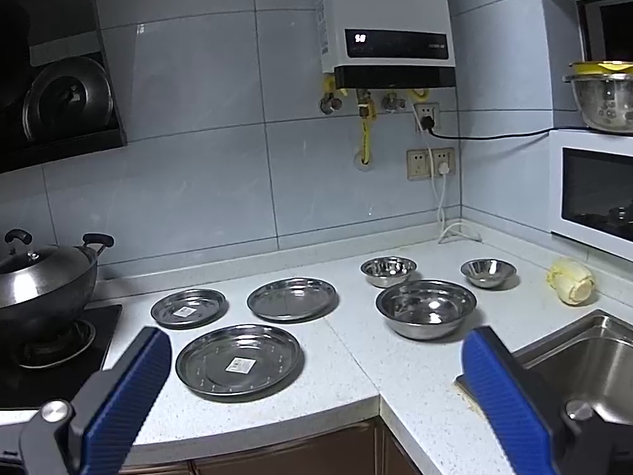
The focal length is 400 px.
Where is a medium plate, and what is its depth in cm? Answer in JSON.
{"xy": [292, 298], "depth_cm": 81.1}
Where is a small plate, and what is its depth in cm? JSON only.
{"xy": [189, 307], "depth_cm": 80.6}
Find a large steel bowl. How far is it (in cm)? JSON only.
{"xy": [425, 308], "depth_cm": 69.5}
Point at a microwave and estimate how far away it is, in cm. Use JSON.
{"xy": [616, 192], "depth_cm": 59.3}
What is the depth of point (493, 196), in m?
1.01
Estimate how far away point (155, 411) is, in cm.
47.8
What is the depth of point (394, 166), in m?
1.05
